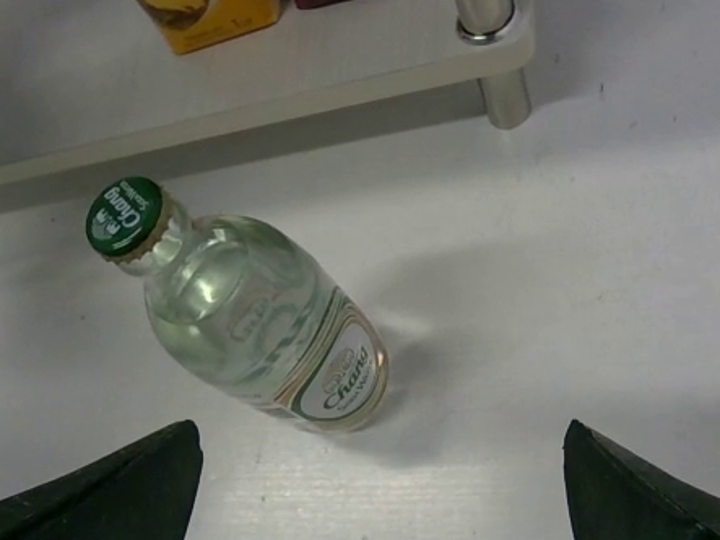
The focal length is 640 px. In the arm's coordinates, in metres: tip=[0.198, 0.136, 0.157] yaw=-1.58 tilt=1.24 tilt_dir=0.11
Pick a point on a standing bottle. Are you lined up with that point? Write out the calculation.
Standing bottle: at (267, 326)
Going straight down, the gripper lands at: (506, 514)
Error right in the picture ≈ -0.060 m
Error up in the picture ≈ 0.054 m
Picture right, in the arm's axes = (cos(yaw), sin(yaw)) = (cos(-1.58), sin(-1.58)) = (-0.009, -1.000)
Picture up, in the arm's axes = (-sin(yaw), cos(yaw)) = (1.000, -0.009)
Move = error right × picture right + error up × picture up = -0.060 × (-0.009, -1.000) + 0.054 × (1.000, -0.009) = (0.055, 0.060) m
Goal = tip + move = (0.198, 0.136) + (0.055, 0.060) = (0.253, 0.196) m
Length of the move = √(0.055² + 0.060²) = 0.081 m
Lined up (within 0.02 m)? 0.081 ≥ 0.02, so no
